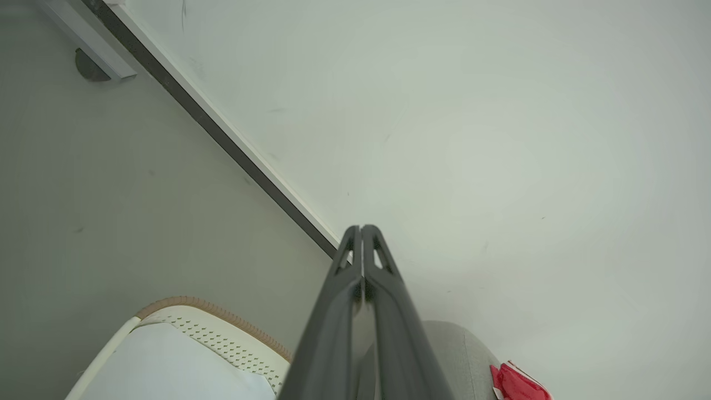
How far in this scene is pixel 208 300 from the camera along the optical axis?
51.6cm

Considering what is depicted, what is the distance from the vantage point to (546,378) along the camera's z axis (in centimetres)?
109.8

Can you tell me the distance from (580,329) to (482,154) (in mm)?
784

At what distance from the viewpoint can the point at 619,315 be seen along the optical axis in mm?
840

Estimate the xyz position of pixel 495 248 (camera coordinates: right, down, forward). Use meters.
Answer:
(0.400, 0.103, 0.771)

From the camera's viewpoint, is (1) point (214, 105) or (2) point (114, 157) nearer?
(2) point (114, 157)

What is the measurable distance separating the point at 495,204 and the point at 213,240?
0.680m

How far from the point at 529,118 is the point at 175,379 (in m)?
0.780

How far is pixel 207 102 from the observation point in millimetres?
642

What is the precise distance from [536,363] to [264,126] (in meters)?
1.319

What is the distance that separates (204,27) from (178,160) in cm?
28.9

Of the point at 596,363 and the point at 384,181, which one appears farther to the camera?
the point at 596,363

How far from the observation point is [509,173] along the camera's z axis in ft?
2.096

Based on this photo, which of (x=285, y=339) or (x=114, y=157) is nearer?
(x=114, y=157)

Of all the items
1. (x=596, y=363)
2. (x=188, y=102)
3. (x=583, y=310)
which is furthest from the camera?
(x=596, y=363)

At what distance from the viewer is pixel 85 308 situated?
367 millimetres

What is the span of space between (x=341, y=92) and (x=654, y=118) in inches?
25.61

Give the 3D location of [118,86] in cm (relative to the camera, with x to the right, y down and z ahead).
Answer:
(-49.8, -26.4, 54.3)

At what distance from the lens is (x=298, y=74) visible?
58.4 centimetres

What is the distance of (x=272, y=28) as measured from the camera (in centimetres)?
53.9

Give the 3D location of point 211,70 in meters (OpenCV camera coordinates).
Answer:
(-0.327, -0.324, 0.605)

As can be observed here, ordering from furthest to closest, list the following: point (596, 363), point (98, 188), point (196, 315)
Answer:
point (596, 363)
point (98, 188)
point (196, 315)

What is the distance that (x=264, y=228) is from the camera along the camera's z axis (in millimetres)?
714
